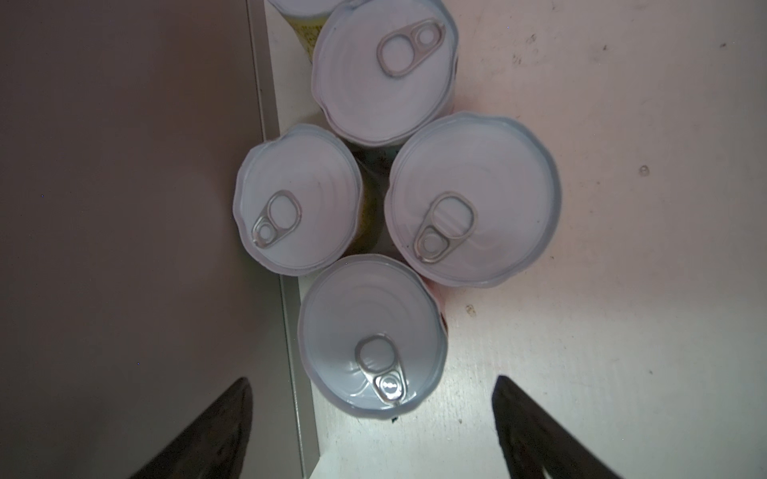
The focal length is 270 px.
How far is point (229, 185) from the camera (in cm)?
16.2
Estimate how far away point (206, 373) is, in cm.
13.0
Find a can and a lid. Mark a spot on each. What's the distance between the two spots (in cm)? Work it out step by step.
Can: pixel (384, 65), depth ≈ 13.2 cm
Lid: pixel (472, 203), depth ≈ 12.0 cm
Difference across the image ≈ 7.5 cm
Depth difference = 13.2 − 12.0 = 1.2 cm
Straight-line distance = √(difference across the image² + depth difference²) = √(7.5² + 1.2²) = 7.6 cm
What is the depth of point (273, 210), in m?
0.15
